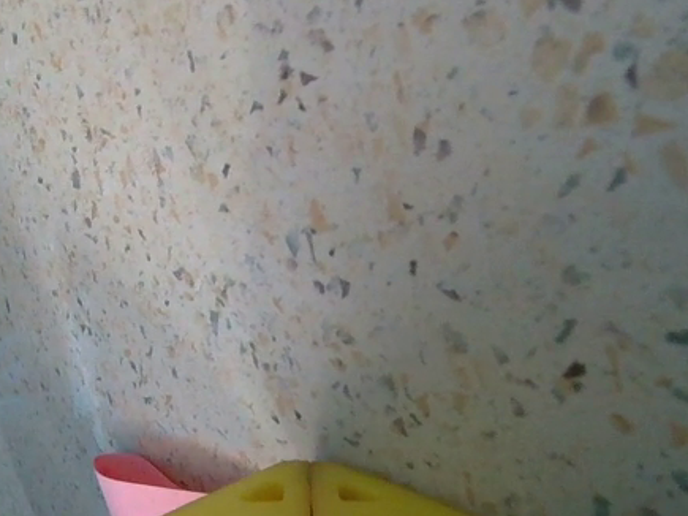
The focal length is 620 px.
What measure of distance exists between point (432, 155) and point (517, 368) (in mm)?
24

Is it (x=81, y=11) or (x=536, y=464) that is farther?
(x=81, y=11)

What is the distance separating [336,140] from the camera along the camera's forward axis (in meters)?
0.076

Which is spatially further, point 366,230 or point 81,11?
point 81,11

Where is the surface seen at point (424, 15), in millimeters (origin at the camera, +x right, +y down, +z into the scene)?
(8, -25, 64)

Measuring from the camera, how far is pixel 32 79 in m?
0.138

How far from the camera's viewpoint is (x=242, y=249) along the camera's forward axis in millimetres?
95

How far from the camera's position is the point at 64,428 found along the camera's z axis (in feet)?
0.595

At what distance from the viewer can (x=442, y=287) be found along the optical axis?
7.0 cm

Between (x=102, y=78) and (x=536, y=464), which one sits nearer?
(x=536, y=464)

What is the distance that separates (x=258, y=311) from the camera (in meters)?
0.096

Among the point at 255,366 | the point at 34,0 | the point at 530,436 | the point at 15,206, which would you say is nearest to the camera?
the point at 530,436

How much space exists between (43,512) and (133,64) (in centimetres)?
19.2

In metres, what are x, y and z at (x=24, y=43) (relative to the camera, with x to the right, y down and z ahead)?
(-0.073, -0.049, 0.137)

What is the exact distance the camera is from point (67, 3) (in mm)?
118

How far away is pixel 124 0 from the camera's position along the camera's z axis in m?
0.103

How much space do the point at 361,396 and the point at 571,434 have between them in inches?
1.14

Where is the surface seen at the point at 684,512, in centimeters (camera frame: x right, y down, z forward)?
(3.0, 2.3, 5.7)

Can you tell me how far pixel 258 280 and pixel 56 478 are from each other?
15.4cm

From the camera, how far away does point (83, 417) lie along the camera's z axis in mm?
167

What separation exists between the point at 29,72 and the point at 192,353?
80 millimetres

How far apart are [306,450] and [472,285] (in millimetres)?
44

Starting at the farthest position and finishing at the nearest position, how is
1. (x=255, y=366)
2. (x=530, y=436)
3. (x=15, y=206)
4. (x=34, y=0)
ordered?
(x=15, y=206) > (x=34, y=0) > (x=255, y=366) > (x=530, y=436)
